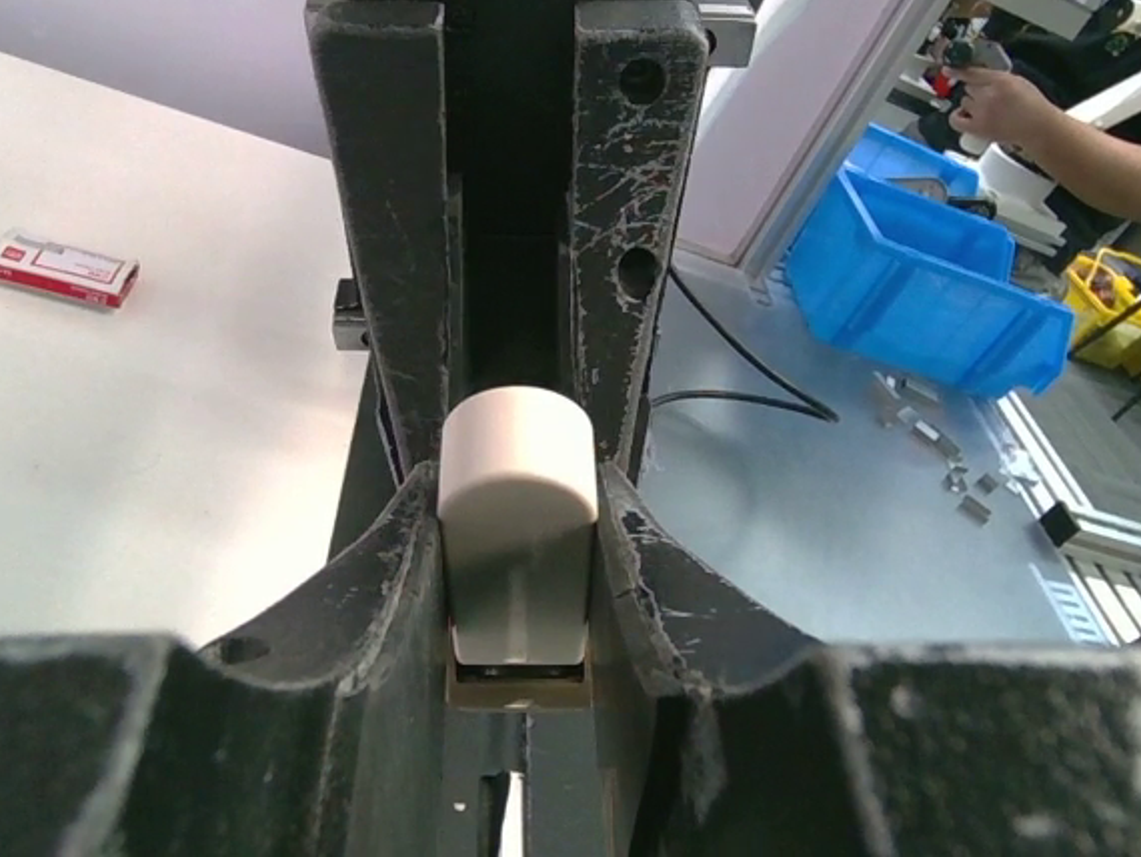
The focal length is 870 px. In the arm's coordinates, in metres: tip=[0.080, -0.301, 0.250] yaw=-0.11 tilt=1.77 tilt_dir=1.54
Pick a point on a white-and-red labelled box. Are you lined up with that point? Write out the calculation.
White-and-red labelled box: pixel (29, 261)
Spot straight below the gripper: below the image
Offset right in the image ≈ -0.212 m
Offset up in the image ≈ 0.309 m
Image right, in the arm's axes = (cos(yaw), sin(yaw)) = (cos(-0.11), sin(-0.11)) = (0.994, -0.110)
Image up, in the arm's axes = (-sin(yaw), cos(yaw)) = (0.110, 0.994)
Move = offset right × image right + offset up × image up = -0.212 × (0.994, -0.110) + 0.309 × (0.110, 0.994) = (-0.177, 0.330) m
Goal = tip + move = (0.080, -0.301) + (-0.177, 0.330) = (-0.097, 0.029) m
Distance to move = √((-0.177)² + 0.330²) = 0.374 m
Lined up (within 0.02 m)? 0.374 ≥ 0.02, so no
